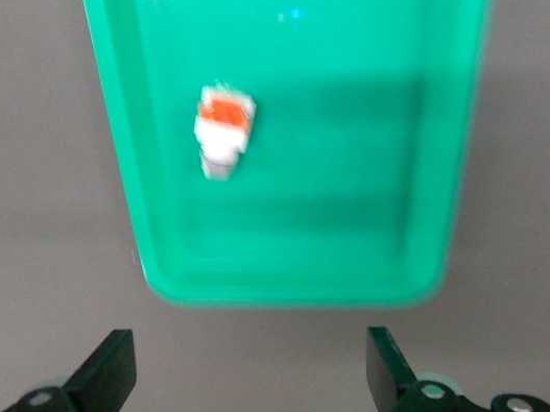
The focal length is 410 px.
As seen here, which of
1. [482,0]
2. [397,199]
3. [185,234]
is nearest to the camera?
[482,0]

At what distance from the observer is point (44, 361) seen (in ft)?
1.52

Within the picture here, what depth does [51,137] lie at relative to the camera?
34.0 centimetres

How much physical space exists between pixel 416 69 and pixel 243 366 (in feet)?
1.14

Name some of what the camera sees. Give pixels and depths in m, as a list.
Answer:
- tray [358,156]: 0.334 m

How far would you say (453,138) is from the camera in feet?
0.97

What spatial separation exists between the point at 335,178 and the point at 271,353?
213mm

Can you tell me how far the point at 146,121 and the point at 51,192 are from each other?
122 mm

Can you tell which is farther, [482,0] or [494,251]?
[494,251]

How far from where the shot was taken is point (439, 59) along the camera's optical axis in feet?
0.94

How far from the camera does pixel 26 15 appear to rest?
29.7 cm

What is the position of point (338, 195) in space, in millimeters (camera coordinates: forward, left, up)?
(351, -55, 9)

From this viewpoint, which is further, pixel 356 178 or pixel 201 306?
pixel 201 306

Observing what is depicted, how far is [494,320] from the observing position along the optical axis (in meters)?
0.41

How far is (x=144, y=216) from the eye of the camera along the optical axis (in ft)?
1.10

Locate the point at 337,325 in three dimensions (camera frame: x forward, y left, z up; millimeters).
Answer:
(417, -65, -124)

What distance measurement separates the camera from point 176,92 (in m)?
0.32

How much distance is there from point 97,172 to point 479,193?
33.1cm
